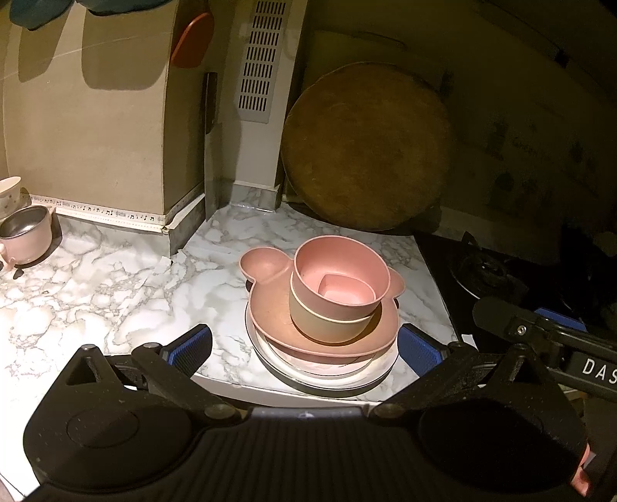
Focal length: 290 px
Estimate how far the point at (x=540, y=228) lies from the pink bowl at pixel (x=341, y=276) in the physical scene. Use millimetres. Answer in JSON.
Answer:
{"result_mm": 885}
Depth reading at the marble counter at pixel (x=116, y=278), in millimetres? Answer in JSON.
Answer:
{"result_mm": 389}
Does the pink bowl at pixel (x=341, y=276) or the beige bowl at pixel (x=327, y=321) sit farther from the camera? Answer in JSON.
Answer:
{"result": "pink bowl"}
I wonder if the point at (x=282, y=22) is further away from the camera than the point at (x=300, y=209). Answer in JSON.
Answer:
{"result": false}
